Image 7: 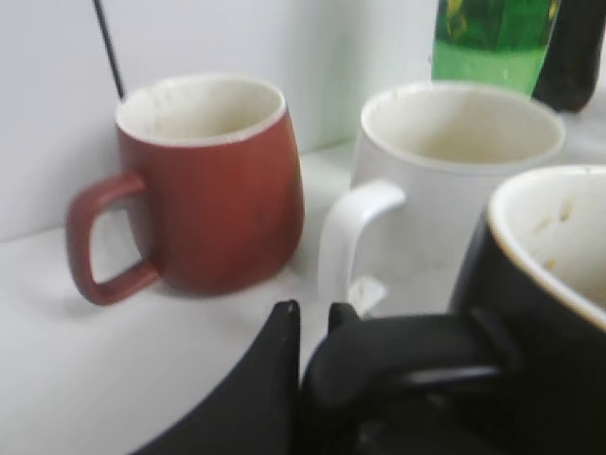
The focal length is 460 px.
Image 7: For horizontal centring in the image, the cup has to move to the right.
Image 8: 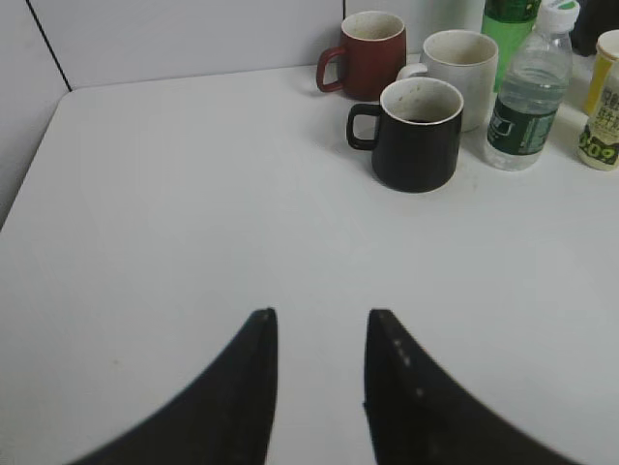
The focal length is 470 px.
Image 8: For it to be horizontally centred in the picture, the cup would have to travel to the left.
